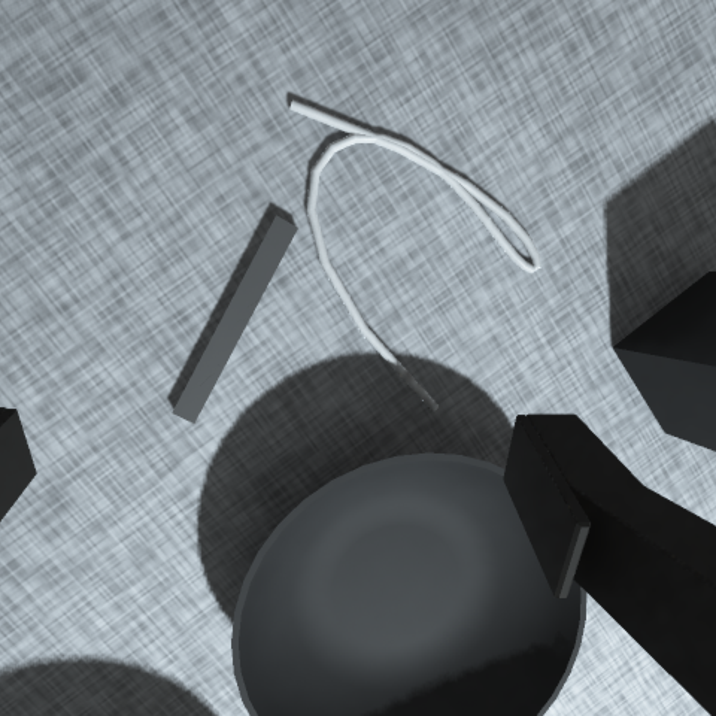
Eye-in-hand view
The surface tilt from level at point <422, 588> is 0°.
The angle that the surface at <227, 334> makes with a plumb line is 90°.
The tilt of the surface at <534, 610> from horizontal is 45°.
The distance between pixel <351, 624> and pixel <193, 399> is 13.9 centimetres.
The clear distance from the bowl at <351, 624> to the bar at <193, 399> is 5.8 centimetres.
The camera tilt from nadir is 15°.
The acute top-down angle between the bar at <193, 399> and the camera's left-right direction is 61°.
